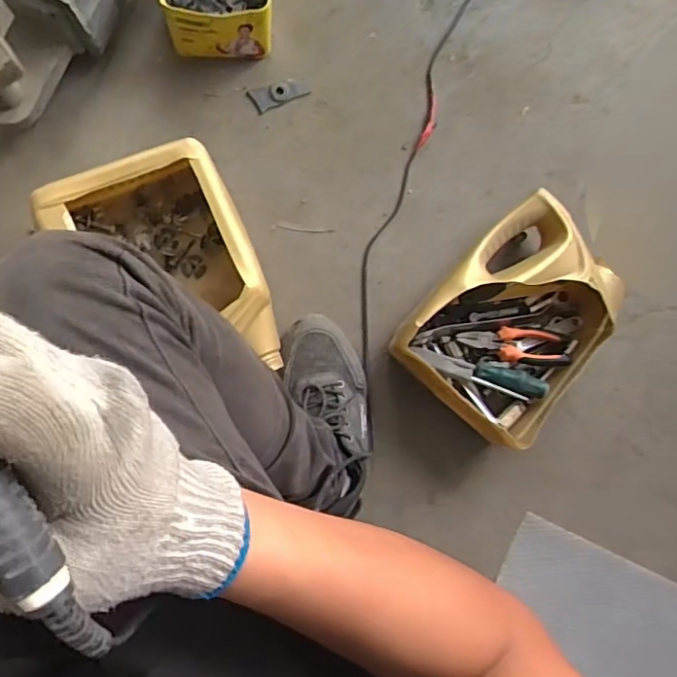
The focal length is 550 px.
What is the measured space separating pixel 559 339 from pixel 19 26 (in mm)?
769

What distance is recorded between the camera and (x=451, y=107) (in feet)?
2.532

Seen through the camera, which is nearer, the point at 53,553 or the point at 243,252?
the point at 53,553

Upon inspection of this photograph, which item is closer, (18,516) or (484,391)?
(18,516)

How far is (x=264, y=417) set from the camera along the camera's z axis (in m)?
0.444

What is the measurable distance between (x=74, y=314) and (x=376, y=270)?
0.498m

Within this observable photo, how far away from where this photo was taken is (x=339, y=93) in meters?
0.755

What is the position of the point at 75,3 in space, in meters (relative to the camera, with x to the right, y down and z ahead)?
(-0.290, -0.370, 0.606)

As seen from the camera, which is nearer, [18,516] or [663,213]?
[18,516]

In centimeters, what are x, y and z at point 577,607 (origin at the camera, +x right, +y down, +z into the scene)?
(36.1, 40.7, 83.1)

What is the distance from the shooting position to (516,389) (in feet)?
2.478

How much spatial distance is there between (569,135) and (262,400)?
647mm

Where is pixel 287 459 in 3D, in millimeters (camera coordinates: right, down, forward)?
(-47, 110, 501)

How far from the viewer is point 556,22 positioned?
0.805 m

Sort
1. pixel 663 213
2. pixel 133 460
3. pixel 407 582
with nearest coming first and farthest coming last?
pixel 133 460, pixel 407 582, pixel 663 213

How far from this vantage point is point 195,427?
1.058 feet

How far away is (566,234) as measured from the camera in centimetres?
70.6

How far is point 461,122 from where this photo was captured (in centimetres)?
77.3

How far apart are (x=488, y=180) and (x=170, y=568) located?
27.22 inches

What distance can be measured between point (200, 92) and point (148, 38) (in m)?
0.098

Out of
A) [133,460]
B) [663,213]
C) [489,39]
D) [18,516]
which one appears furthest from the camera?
[663,213]

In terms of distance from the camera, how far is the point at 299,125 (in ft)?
2.453

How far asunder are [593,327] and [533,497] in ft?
0.817
